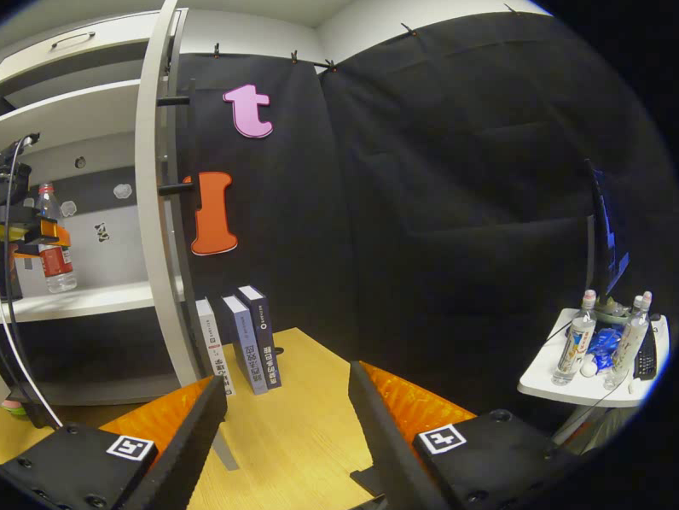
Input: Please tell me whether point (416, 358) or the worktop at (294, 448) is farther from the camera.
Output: Point (416, 358) lies farther out.
